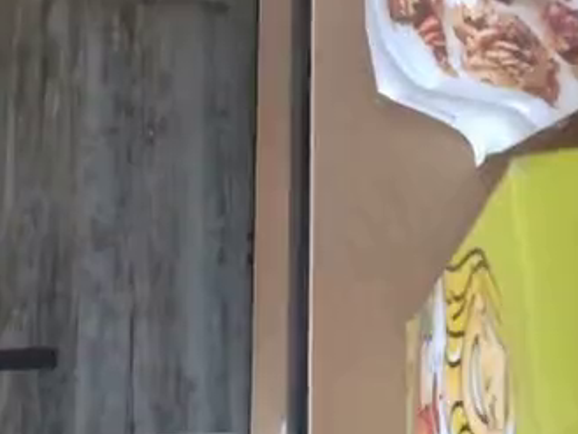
Estimate how far from the lens the point at (72,120) is. Use centimeters.

Maybe 103.7 cm.

Which one's further back, the point at (102,76) or the point at (501,13)?

That would be the point at (102,76).

Can you tell how far the point at (13,46) is from the camera in centimeters?

Depth: 105.3 cm.

how far the point at (13,46) from the point at (215,399)
Use centimeters.

Around 38.8 cm, point to point.

In this picture, how far from the camera is the point at (215,399) in centimeters?

97.9 cm from the camera.

Could you check if the point at (231,267) is closer to the camera than 43 cm? (yes/no)

No.

Roughly how far is the point at (231,267) from the point at (501,13) in the actual scene in centimeters?

Estimated: 79.6 cm.

